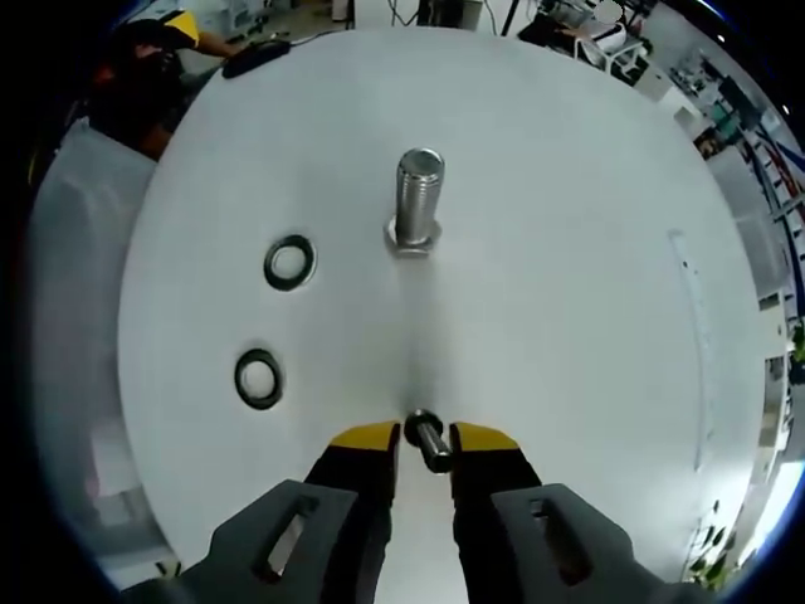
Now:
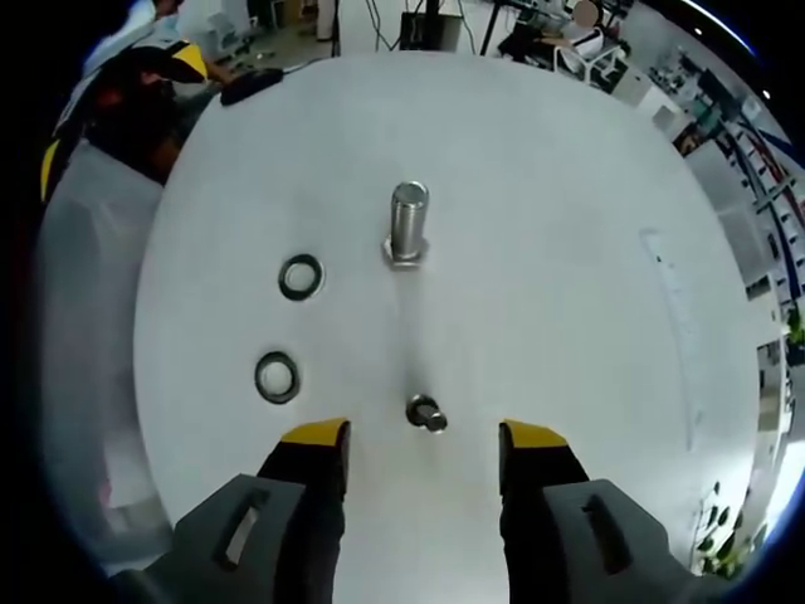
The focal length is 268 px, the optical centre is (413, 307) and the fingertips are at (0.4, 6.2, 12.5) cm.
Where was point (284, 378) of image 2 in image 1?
[266, 379]
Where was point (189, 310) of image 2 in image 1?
[170, 296]
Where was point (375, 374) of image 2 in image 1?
[371, 380]
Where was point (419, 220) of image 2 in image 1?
[431, 198]
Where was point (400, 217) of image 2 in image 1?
[408, 192]
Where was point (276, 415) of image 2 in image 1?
[258, 422]
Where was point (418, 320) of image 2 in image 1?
[424, 319]
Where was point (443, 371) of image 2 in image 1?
[451, 380]
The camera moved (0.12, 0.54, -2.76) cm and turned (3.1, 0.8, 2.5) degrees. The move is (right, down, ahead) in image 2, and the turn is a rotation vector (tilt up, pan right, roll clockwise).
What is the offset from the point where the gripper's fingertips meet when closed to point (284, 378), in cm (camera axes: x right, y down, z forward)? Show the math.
Match in image 1: (266, 379)
Lens distortion: too large to triangulate
Depth ≈ 15.7 cm
Right of the camera ≈ -8.5 cm
Down from the camera ≈ 4.6 cm
Offset = (right, down, depth) − fingertips = (-8.5, 4.6, 15.7) − (0.4, 6.2, 12.5) = (-8.9, -1.6, 3.2) cm
Between the fingers? no
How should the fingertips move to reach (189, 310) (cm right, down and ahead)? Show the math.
Match in image 1: (170, 296)
Lens distortion: too large to triangulate
Depth ≈ 16.3 cm
Right of the camera ≈ -18.5 cm
Down from the camera ≈ 0.2 cm
Offset = (right, down, depth) − fingertips = (-18.5, 0.2, 16.3) − (0.4, 6.2, 12.5) = (-18.9, -6.0, 3.8) cm
Between the fingers? no
